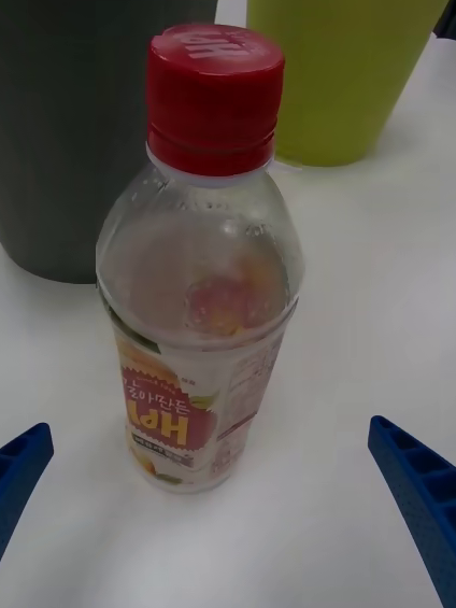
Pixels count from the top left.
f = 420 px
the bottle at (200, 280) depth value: 0.113 m
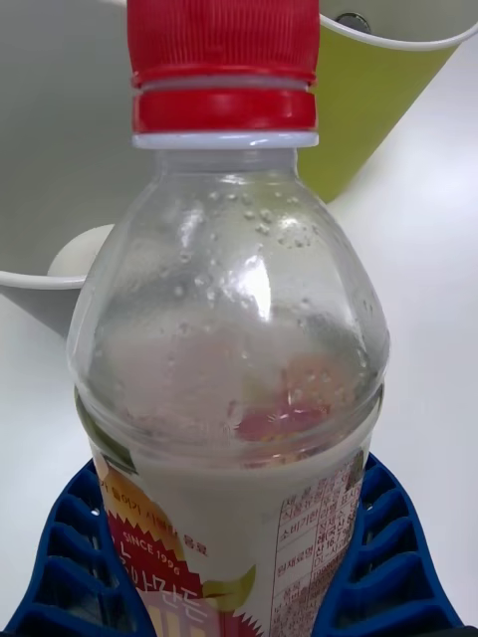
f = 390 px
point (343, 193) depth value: 0.507 m
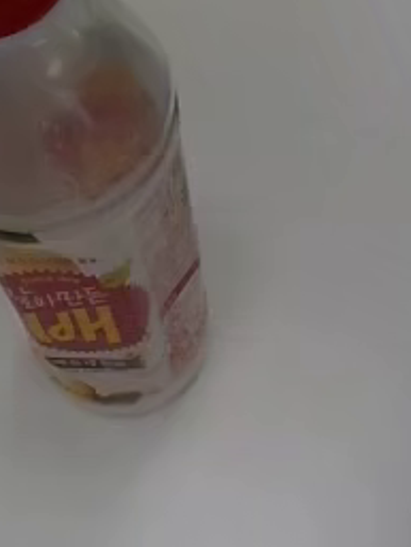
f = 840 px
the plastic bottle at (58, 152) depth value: 0.182 m
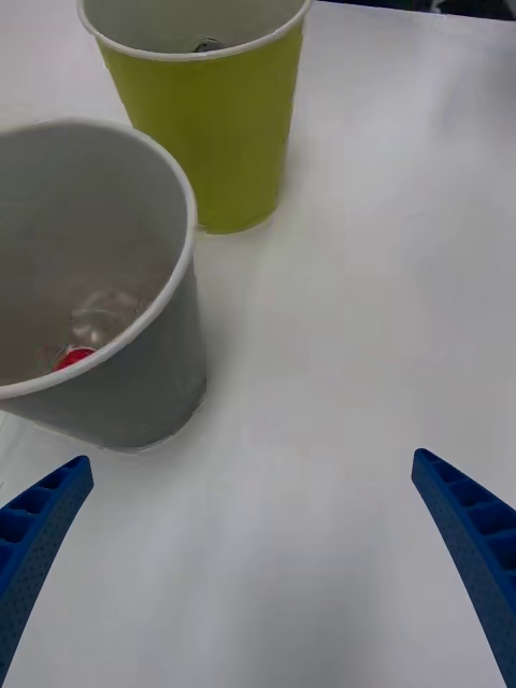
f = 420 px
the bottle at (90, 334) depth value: 0.434 m
